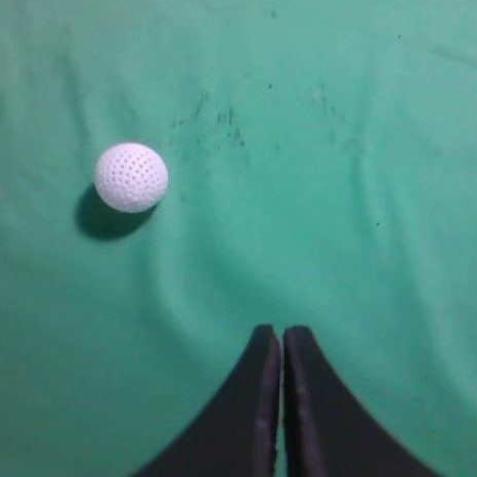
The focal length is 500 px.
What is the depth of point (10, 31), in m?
0.34
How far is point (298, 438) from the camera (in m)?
0.08
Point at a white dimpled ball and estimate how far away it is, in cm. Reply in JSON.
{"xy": [130, 172], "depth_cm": 27.6}
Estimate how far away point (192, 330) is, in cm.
29.1
